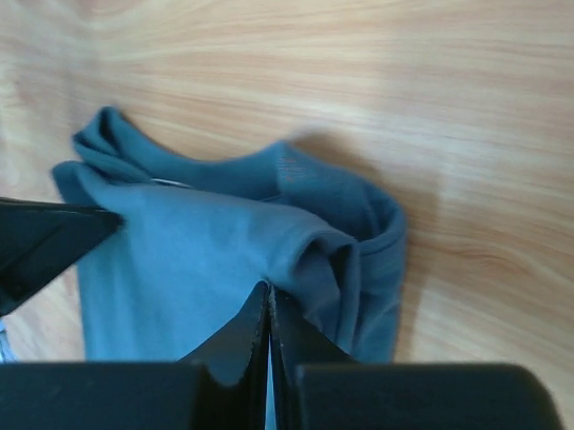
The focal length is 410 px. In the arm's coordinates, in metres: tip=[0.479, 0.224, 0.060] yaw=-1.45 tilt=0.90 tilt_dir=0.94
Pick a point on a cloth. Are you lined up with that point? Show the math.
Cloth: pixel (285, 218)
Where the gripper would land, going straight down: (326, 267)
Error right in the picture: about 0.002 m
Error up in the picture: about 0.027 m
Picture right, in the arm's axes = (cos(yaw), sin(yaw)) = (cos(-1.45), sin(-1.45)) = (0.121, -0.993)
Picture up, in the arm's axes = (-sin(yaw), cos(yaw)) = (0.993, 0.121)
Move = error right * picture right + error up * picture up = 0.002 * (0.121, -0.993) + 0.027 * (0.993, 0.121) = (0.027, 0.001) m
Target = tip + move = (0.479, 0.224) + (0.027, 0.001) = (0.506, 0.225) m
Distance to move = sqrt(0.027^2 + 0.001^2) = 0.027 m
Lined up (within 0.02 m)? 0.027 >= 0.02, so no
